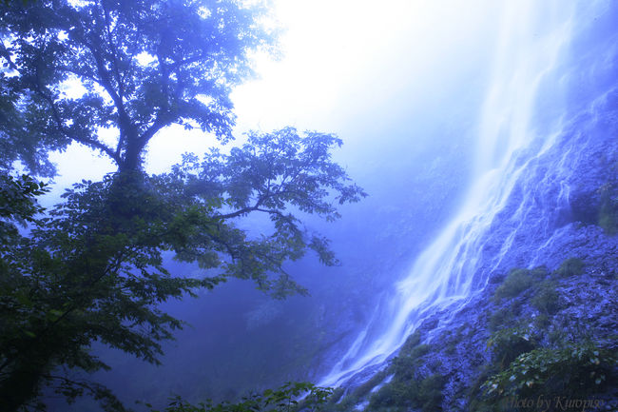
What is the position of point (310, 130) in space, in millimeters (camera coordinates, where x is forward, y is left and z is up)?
(11492, -51, 2709)

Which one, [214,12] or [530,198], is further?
[530,198]

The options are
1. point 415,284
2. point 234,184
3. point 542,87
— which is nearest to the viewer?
point 234,184

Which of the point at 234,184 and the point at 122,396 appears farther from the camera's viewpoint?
the point at 122,396

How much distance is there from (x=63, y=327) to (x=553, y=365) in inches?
278

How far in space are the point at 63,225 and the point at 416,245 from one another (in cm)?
2419

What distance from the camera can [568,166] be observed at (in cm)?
1562

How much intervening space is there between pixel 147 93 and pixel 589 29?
3598 cm

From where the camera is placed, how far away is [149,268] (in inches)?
880

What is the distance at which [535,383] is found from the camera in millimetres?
5441

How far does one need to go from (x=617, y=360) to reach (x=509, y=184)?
665 inches

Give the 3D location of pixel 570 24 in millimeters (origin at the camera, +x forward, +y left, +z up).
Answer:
(32062, -26354, 18271)

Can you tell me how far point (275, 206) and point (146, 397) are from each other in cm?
1954

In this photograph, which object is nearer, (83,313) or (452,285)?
(83,313)

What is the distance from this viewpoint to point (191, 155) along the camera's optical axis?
10.9m

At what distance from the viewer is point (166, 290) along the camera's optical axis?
13.8 ft

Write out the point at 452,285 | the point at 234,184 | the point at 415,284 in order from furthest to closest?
the point at 415,284
the point at 452,285
the point at 234,184

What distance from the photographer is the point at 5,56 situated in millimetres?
9367

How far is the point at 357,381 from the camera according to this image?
1173cm

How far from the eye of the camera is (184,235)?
398 cm

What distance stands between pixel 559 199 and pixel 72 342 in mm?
17062

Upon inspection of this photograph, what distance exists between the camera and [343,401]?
10.1 metres

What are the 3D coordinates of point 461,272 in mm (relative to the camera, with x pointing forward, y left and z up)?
(15711, -7523, -3281)
